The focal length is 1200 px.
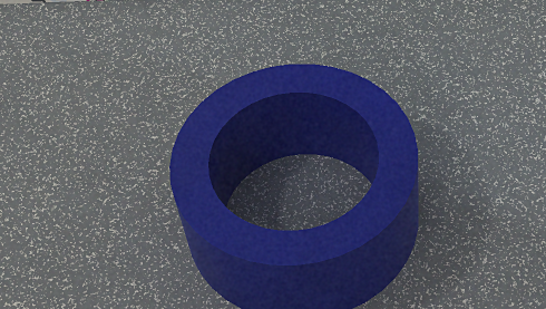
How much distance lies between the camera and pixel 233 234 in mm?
511

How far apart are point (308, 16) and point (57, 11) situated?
13.9 cm

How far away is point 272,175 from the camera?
586 mm

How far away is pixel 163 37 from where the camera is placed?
0.65 m

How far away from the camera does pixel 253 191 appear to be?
0.58 m

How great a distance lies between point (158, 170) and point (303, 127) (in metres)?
0.08

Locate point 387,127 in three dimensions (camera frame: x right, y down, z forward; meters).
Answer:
(0.051, -0.012, 0.536)

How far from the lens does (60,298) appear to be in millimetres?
557

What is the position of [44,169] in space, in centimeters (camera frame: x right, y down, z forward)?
(-11.4, 0.7, 60.3)

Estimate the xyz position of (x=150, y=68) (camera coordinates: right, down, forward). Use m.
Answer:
(-0.064, -0.045, 0.636)

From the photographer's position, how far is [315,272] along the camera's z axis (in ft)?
1.66

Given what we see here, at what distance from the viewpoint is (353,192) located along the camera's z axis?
575mm

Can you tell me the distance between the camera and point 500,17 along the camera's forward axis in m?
0.63

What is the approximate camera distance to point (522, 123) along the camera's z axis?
1.935 feet
